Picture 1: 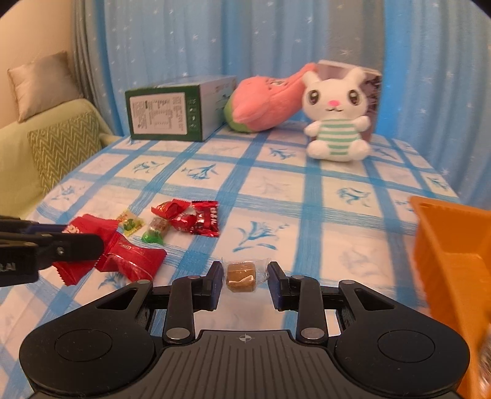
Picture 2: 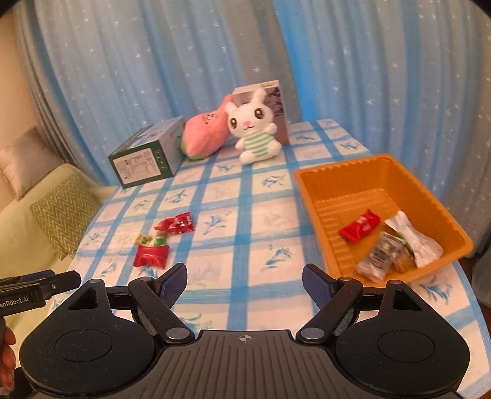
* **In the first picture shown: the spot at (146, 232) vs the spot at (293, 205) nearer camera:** The spot at (146, 232)
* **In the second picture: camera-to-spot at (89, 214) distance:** 118cm
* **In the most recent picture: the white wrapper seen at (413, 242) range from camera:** 28cm
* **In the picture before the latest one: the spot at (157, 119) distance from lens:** 47cm
